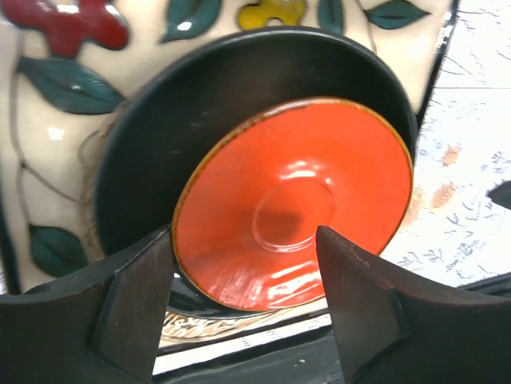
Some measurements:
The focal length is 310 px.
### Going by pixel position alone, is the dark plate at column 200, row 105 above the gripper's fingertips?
Yes.

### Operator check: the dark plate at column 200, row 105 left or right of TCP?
Left, that's it.

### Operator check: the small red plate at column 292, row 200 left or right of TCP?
Right, that's it.

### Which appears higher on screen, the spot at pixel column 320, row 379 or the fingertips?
In the 2D image, the fingertips appear higher than the spot at pixel column 320, row 379.

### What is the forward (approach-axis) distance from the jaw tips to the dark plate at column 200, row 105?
Looks like 2 cm.

